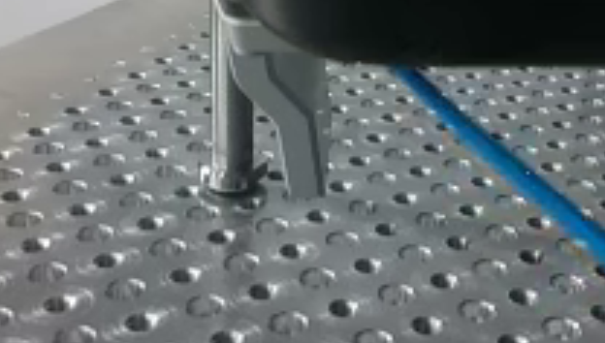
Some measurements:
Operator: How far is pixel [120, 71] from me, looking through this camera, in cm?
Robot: 35.0 centimeters
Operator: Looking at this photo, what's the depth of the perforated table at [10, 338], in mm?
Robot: 198 millimeters
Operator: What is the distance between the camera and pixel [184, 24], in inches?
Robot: 16.1 inches
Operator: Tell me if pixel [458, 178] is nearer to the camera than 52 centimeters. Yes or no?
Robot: Yes
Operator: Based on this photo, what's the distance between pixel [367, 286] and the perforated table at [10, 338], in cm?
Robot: 7.9 centimeters
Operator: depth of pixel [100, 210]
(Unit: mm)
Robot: 249 millimeters
